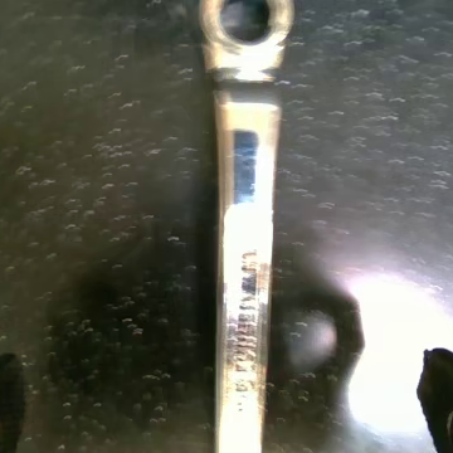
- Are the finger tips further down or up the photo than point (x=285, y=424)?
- Up.
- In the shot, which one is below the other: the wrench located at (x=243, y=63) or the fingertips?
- The fingertips.
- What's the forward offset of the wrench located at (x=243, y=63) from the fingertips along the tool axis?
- 0.055 meters.
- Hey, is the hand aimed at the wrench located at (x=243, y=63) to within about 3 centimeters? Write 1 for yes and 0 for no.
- 0
